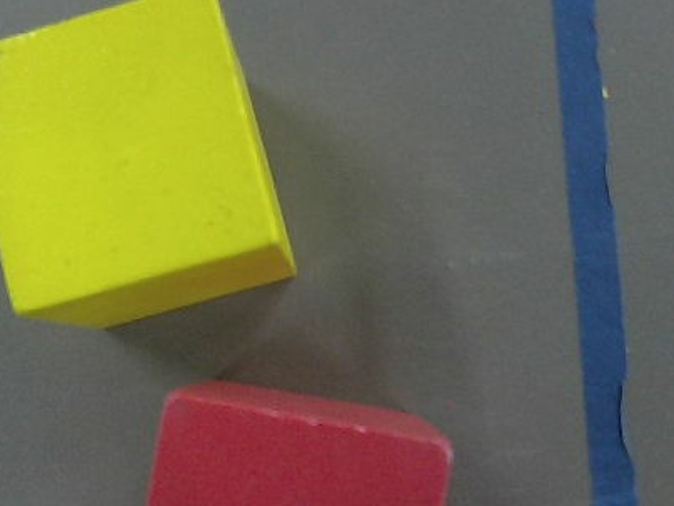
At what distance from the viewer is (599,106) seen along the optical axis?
0.190 meters

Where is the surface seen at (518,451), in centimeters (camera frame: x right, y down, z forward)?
(4.1, 4.6, 18.0)

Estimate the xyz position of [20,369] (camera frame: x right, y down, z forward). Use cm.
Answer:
(-7.7, 2.9, 18.3)

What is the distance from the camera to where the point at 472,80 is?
19.0 cm

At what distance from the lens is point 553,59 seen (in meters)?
0.191

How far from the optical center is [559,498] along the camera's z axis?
179 mm

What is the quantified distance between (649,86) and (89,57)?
12.9 centimetres

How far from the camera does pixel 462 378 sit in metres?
0.182

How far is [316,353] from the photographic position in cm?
18.3

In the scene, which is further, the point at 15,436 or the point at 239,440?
the point at 15,436

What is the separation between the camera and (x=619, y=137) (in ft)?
0.620

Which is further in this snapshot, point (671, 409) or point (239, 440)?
point (671, 409)

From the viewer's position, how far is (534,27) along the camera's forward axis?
0.192 meters

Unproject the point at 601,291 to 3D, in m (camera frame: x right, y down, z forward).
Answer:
(0.061, 0.009, 0.185)

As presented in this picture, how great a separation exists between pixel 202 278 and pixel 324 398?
0.050m

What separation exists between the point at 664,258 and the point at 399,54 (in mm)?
78

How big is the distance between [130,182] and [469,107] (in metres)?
0.089

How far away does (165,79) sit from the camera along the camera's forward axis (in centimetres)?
13.9

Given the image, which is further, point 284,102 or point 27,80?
point 284,102

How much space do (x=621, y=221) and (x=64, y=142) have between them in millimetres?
126
